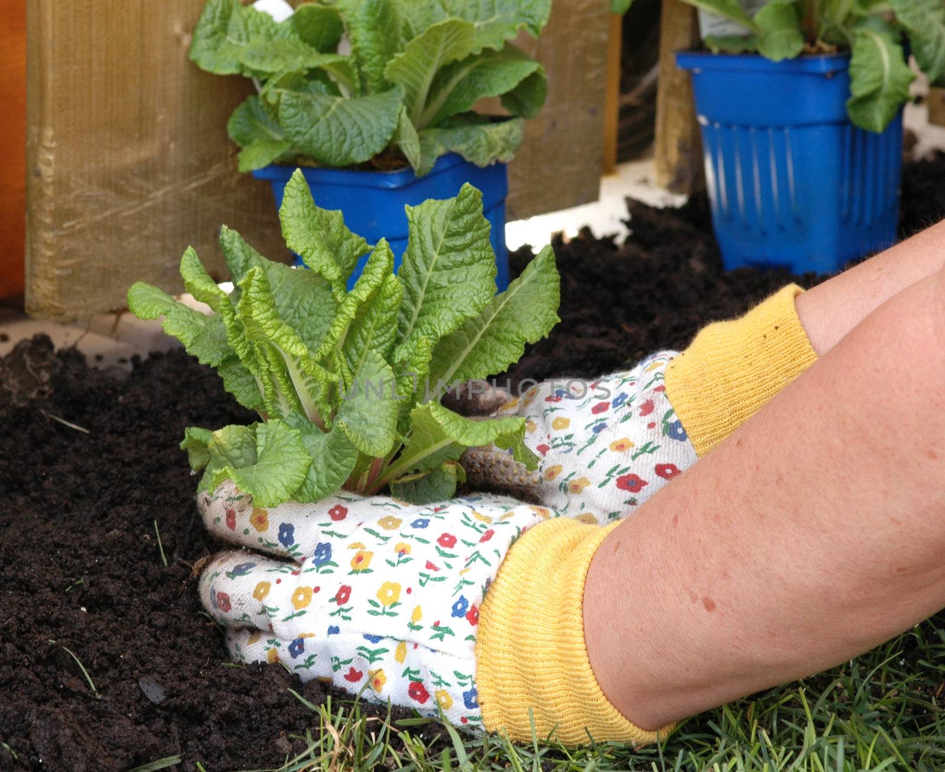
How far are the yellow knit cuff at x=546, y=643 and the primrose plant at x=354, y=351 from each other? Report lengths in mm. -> 180
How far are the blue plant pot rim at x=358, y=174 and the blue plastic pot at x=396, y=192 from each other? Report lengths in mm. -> 25
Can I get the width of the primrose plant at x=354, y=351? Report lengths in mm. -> 189
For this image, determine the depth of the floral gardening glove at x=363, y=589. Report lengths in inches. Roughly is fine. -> 31
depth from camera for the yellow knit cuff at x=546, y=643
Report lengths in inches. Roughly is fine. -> 29
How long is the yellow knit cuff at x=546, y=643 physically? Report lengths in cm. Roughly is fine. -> 9
